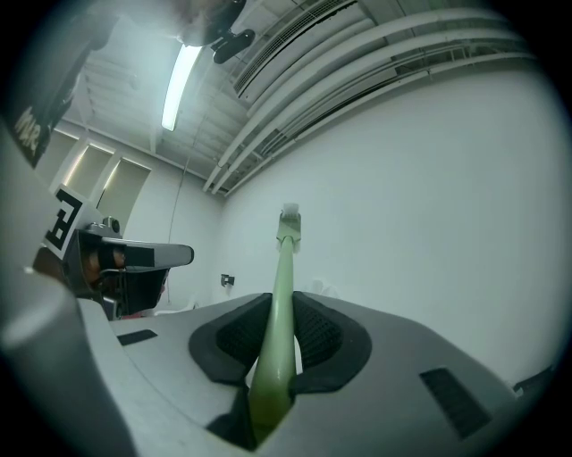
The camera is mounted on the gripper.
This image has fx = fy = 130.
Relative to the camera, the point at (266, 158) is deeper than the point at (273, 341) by 59.3 inches.
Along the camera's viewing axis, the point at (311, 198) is 38.9 inches out.
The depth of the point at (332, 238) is 30.4 inches.
